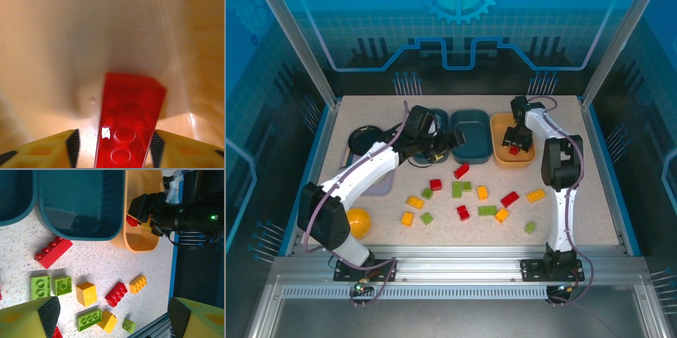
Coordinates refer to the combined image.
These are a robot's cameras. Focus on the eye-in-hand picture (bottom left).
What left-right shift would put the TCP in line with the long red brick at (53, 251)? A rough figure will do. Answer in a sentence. I need to move sideways to line up with the long red brick at (53, 251), and the move is 10cm left.
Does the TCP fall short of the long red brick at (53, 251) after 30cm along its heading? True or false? False.
